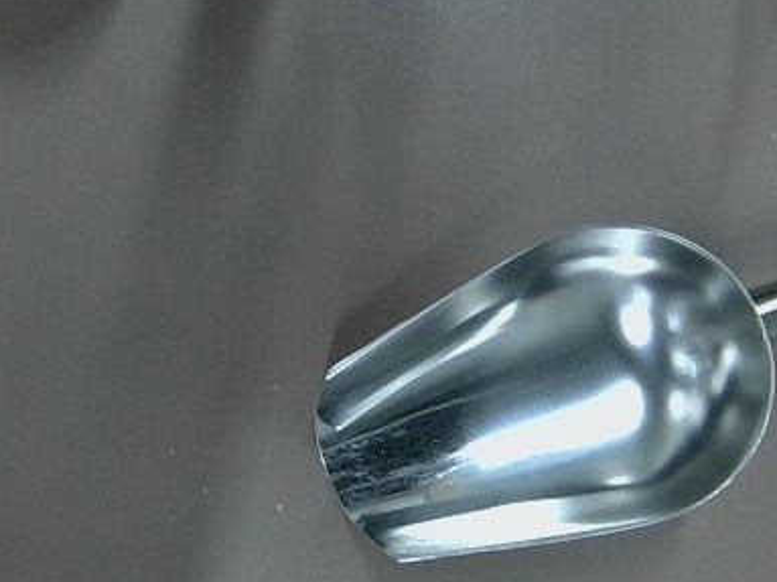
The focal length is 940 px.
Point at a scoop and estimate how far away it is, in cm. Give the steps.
Position in the image: (548, 390)
Edges: (619, 228), (665, 520)
Span in pixels = √((665 − 619)² + (520 − 228)²) = 296 px
Real span ≈ 9.9 cm
Distance = focal length × real span / span in pixels = 940 × 9.9 / 296 = 31.4 cm
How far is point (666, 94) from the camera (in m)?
0.344
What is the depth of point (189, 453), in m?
0.336
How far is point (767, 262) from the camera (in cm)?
34.1
